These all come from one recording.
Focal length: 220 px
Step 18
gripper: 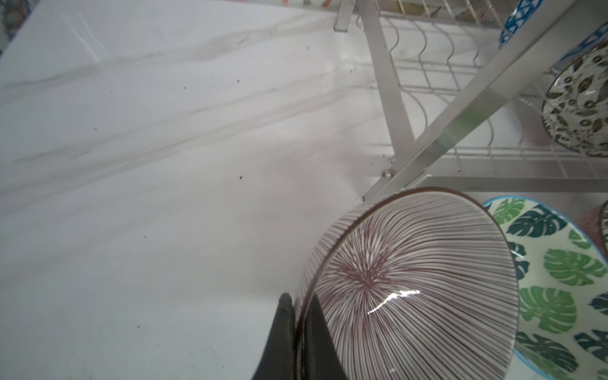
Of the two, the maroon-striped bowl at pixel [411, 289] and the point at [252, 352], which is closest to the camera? The maroon-striped bowl at pixel [411, 289].
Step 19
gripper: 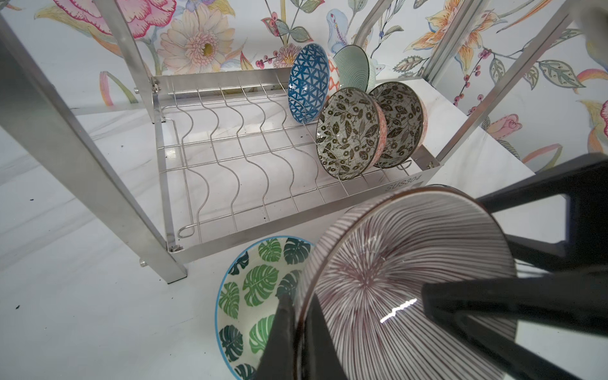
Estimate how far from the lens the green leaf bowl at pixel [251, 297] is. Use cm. 23.4 cm.
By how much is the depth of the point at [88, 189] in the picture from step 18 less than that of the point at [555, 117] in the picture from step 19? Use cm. 28.0 cm.
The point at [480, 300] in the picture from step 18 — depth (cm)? 12.1 cm.
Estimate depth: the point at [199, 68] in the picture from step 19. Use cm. 42.1 cm.
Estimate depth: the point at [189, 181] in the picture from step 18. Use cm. 21.3 cm.
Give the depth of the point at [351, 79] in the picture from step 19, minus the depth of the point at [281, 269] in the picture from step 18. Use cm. 17.9 cm.
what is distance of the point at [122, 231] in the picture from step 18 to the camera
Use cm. 19.0 cm.
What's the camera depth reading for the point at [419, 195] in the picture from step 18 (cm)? 10.4 cm.
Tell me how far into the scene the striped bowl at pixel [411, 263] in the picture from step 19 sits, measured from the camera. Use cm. 13.6 cm.
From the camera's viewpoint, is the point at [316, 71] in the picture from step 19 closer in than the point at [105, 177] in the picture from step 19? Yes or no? No.
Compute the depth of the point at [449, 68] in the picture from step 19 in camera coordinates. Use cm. 64.3 cm.
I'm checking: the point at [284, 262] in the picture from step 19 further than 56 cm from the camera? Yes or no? No.
